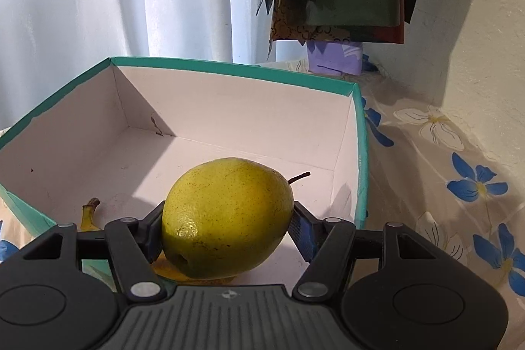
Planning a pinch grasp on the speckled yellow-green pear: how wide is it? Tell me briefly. Probably around 5.2 centimetres.
